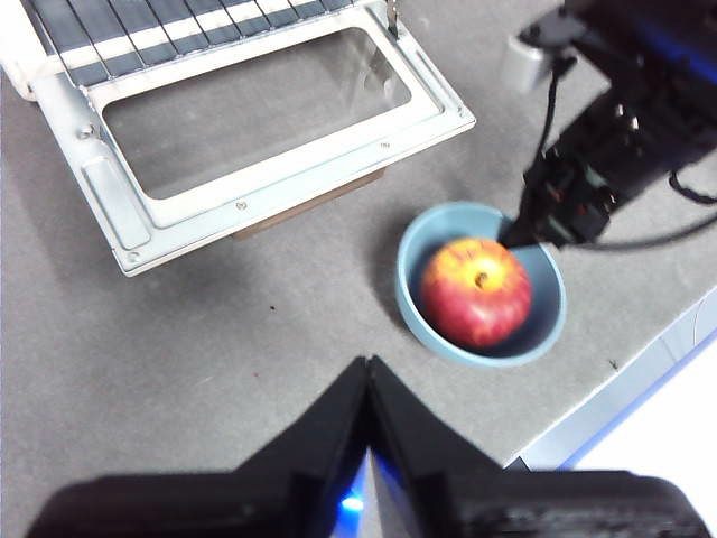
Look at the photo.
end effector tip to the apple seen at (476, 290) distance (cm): 22.3
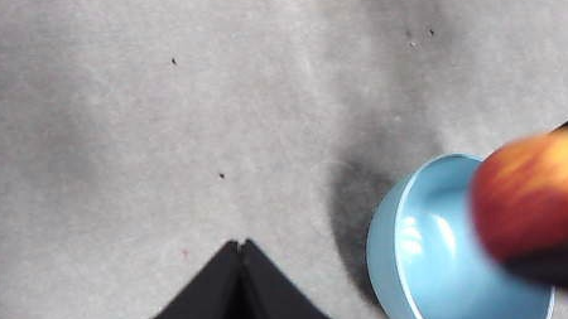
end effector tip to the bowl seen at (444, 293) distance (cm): 29.2
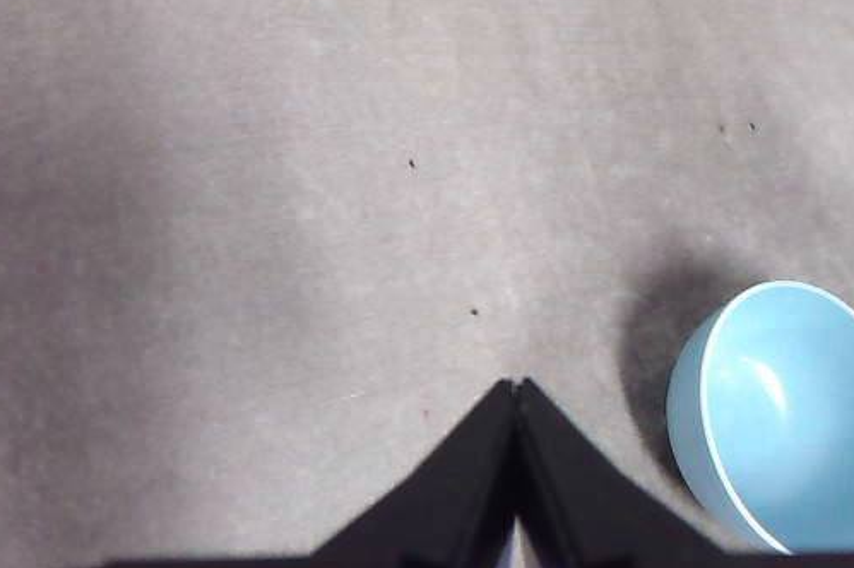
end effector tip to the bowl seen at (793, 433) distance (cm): 30.8
